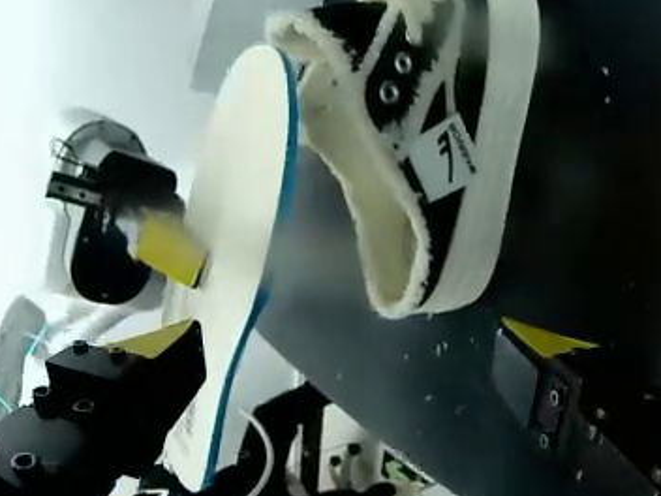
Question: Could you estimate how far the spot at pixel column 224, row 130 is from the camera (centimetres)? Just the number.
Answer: 18.9

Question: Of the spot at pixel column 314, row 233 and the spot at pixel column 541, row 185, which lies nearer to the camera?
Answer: spot at pixel column 541, row 185

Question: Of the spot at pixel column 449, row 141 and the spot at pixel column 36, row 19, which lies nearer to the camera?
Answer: spot at pixel column 449, row 141

